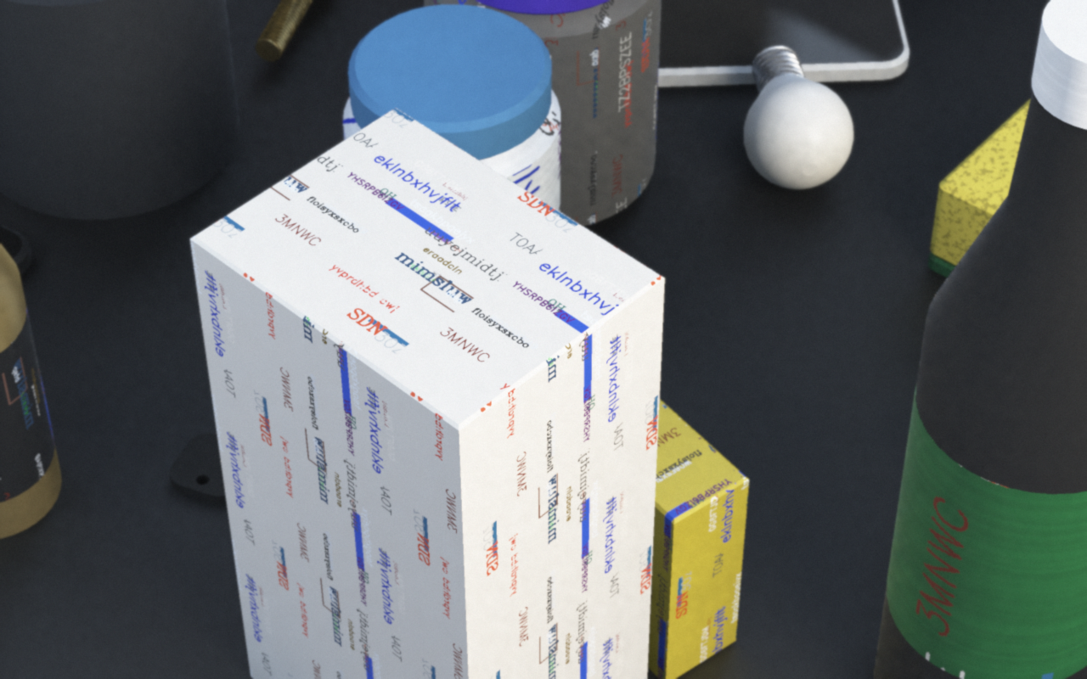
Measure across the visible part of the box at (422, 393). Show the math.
Real size ≈ 11.1 cm
Edges: (211, 393), (659, 393)
Size in the image = 659 − 211 = 448 px
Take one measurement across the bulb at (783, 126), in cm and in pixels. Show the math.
Real size ≈ 3.5 cm
Edges: (750, 160), (825, 85)
Size in the image = √((825 − 750)² + (160 − 85)²) = 106 px
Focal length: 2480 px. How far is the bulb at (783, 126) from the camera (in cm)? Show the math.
Depth = focal length × real size / size in the image = 2480 × 3.5 / 106 = 81.9 cm
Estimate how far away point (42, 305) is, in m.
0.801
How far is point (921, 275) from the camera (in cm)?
81.0
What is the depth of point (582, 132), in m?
0.790
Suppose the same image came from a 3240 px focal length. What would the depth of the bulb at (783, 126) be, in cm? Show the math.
Depth = focal length × real size / size in the image = 3240 × 3.5 / 106 = 107.0 cm
